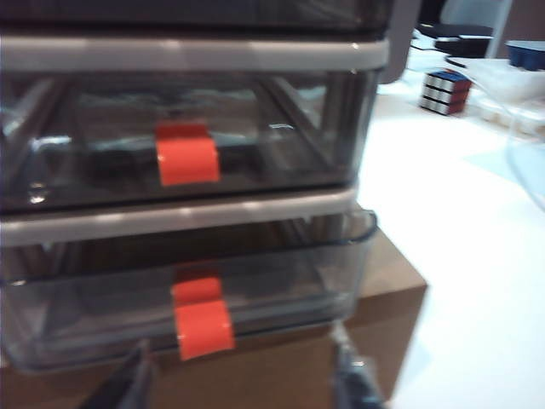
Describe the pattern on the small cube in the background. It has a grid of colored squares, like a puzzle cube.
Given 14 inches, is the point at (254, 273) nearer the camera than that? Yes.
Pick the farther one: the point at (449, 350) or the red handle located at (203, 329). The point at (449, 350).
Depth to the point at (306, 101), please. Roughly 5.3 inches.
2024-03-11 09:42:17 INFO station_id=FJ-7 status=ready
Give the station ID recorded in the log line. FJ-7
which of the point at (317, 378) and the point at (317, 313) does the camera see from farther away The point at (317, 378).
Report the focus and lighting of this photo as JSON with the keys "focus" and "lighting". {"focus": "blurry", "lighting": "bright"}
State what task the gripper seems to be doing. It seems to be opening or closing a clear drawer.
